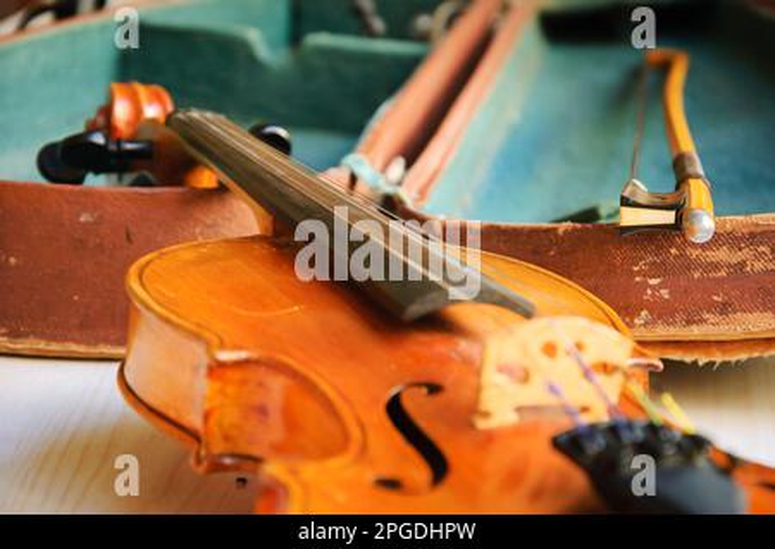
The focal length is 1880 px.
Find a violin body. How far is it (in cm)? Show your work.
Position in the image: (338, 388)
Opposite edges: (131, 326), (582, 474)
Size in pixels = √((582 - 131)² + (474 - 326)²) = 475 px
Real size ≈ 14.4 cm
Depth = focal length × real size / size in pixels = 1880 × 14.4 / 475 = 57.0 cm
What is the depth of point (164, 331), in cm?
59.0
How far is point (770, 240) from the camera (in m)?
0.70
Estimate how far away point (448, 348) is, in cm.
58.6
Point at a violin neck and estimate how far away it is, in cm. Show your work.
Position in the image: (336, 214)
Opposite edges: (171, 117), (529, 314)
Size in pixels = √((529 - 171)² + (314 - 117)²) = 409 px
Real size ≈ 14.3 cm
Depth = focal length × real size / size in pixels = 1880 × 14.3 / 409 = 65.7 cm
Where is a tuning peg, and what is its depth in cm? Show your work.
Position in the image: (90, 157)
Opposite edges: (38, 164), (152, 148)
Size in pixels = √((152 - 38)² + (164 - 148)²) = 115 px
Real size ≈ 4.6 cm
Depth = focal length × real size / size in pixels = 1880 × 4.6 / 115 = 75.2 cm
